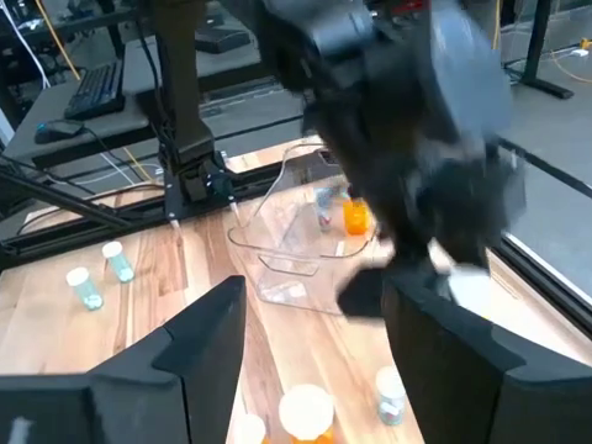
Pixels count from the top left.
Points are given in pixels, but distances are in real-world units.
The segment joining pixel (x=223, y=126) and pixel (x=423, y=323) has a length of 3.1 m.
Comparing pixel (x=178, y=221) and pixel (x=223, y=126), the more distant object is pixel (x=223, y=126).
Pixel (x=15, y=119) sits 3.1 m from the camera.
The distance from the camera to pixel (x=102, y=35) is 3.2 m.
